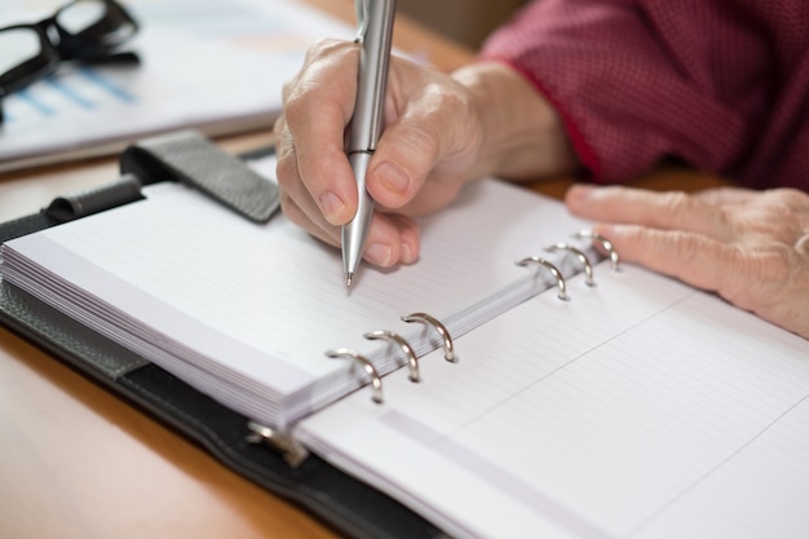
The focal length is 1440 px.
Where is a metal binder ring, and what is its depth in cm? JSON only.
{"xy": [365, 367], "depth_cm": 45.6}
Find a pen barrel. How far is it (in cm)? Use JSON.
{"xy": [359, 217], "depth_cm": 50.5}
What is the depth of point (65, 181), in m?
0.61
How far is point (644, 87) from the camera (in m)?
0.66
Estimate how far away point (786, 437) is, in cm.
46.7
